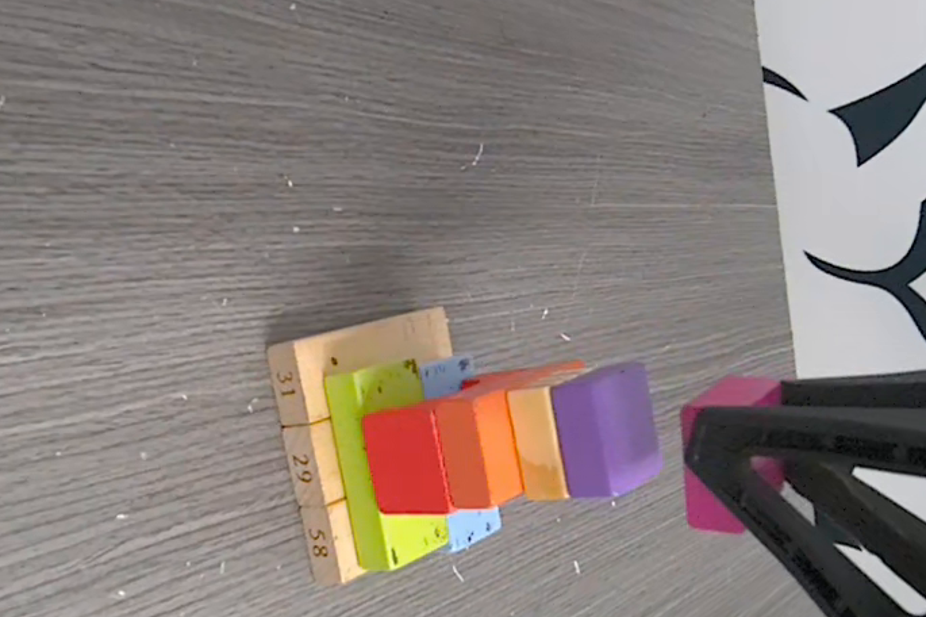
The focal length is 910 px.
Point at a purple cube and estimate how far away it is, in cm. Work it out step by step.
Position in the image: (604, 405)
Opposite edges: (595, 370), (620, 494)
Size in pixels = √((620 − 595)² + (494 − 370)²) = 126 px
True size ≈ 3.2 cm
Distance from the camera = focal length × true size / size in pixels = 910 × 3.2 / 126 = 23.1 cm
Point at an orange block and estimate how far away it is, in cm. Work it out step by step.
Position in the image: (479, 439)
Opposite edges: (466, 393), (494, 507)
Size in pixels = √((494 − 466)² + (507 − 393)²) = 117 px
True size ≈ 3.0 cm
Distance from the camera = focal length × true size / size in pixels = 910 × 3.0 / 117 = 23.3 cm
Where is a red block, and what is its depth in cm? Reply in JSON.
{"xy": [406, 467], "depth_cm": 26.8}
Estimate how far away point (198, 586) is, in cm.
26.6
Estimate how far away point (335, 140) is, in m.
0.317
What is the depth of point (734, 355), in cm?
54.9
